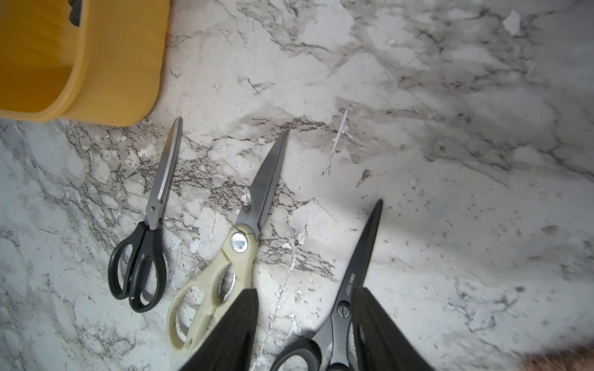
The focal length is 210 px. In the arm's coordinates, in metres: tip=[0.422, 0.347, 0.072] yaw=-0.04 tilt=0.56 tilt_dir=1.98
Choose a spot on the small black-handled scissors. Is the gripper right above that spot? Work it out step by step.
Small black-handled scissors: pixel (145, 237)
Going straight down, the gripper lands at: (319, 263)
Error right in the picture ≈ -0.153 m
Error up in the picture ≈ 0.009 m
Picture right, in the arm's axes = (cos(yaw), sin(yaw)) = (cos(-0.04), sin(-0.04)) = (0.999, -0.040)
Picture up, in the arm's axes = (-sin(yaw), cos(yaw)) = (0.040, 0.999)
Move = error right * picture right + error up * picture up = -0.153 * (0.999, -0.040) + 0.009 * (0.040, 0.999) = (-0.152, 0.015) m
New position = tip + move = (0.422, 0.347) + (-0.152, 0.015) = (0.270, 0.362) m
Length of the move = sqrt((-0.152)^2 + 0.015^2) = 0.153 m
Lined up (within 0.02 m)? 0.153 >= 0.02, so no
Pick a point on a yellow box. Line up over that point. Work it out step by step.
Yellow box: pixel (85, 72)
Going straight down, the gripper lands at: (319, 263)
Error right in the picture ≈ -0.140 m
Error up in the picture ≈ 0.118 m
Picture right, in the arm's axes = (cos(yaw), sin(yaw)) = (cos(-0.04), sin(-0.04)) = (0.999, -0.040)
Picture up, in the arm's axes = (-sin(yaw), cos(yaw)) = (0.040, 0.999)
Move = error right * picture right + error up * picture up = -0.140 * (0.999, -0.040) + 0.118 * (0.040, 0.999) = (-0.135, 0.123) m
New position = tip + move = (0.422, 0.347) + (-0.135, 0.123) = (0.287, 0.470) m
Length of the move = sqrt((-0.135)^2 + 0.123^2) = 0.183 m
Lined up already (within 0.02 m)? 0.183 >= 0.02, so no
